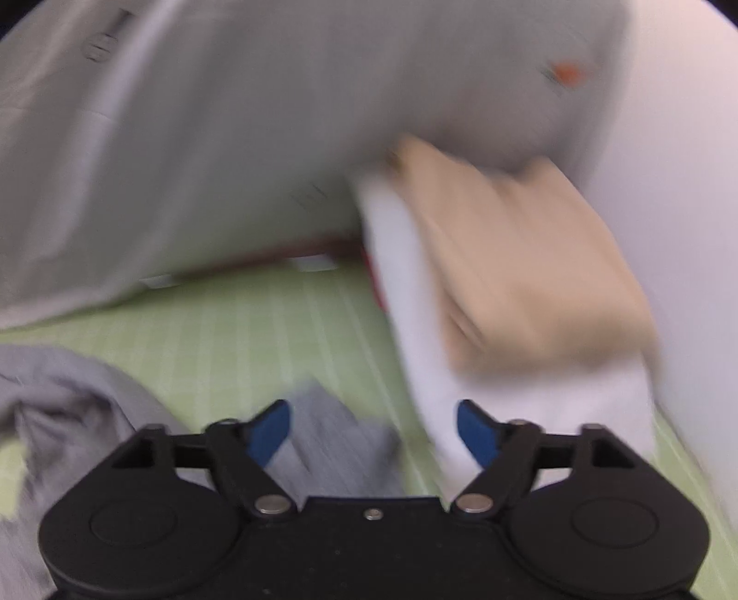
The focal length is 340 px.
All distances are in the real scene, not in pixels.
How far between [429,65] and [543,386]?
0.281 metres

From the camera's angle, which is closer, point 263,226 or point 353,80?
point 353,80

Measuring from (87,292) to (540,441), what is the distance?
1.447 feet

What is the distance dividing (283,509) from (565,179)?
1.260 feet

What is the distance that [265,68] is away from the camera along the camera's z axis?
0.674 ft

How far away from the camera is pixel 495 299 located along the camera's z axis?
0.191 m

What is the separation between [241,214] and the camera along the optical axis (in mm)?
311

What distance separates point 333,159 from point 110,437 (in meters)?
0.313

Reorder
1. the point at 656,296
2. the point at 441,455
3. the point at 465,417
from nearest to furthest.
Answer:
the point at 465,417, the point at 441,455, the point at 656,296

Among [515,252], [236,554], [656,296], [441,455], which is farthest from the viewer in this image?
[656,296]

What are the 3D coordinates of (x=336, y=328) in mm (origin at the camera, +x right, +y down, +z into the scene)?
(-40, 10, 346)

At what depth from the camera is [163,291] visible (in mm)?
366

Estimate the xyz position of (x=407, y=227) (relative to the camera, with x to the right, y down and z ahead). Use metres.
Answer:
(0.028, -0.077, 0.282)

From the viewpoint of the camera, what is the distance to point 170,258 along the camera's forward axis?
307mm

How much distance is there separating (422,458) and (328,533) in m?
0.210

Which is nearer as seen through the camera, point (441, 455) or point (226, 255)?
point (441, 455)

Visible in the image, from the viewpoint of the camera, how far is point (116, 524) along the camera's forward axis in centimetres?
3.9

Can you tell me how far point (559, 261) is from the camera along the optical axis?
224 millimetres

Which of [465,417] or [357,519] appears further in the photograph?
[465,417]

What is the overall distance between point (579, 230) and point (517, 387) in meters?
0.155

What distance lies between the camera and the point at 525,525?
4.7 cm

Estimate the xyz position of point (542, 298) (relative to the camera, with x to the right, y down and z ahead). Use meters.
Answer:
(0.104, -0.013, 0.194)

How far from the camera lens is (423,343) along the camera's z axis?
0.236 metres
